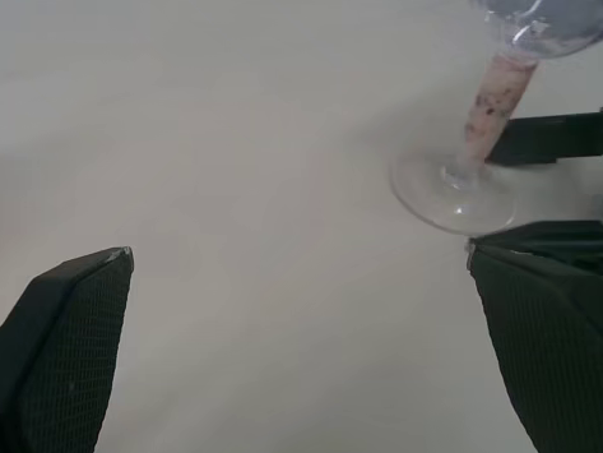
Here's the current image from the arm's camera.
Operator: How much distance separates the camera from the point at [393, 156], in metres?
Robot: 0.289 m.
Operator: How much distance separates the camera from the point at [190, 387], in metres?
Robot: 0.171 m.
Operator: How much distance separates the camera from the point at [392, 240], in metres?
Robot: 0.242 m.
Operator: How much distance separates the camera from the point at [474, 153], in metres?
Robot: 0.253 m.
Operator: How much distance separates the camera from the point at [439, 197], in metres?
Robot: 0.269 m.
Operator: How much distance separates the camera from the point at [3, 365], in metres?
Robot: 0.059 m.
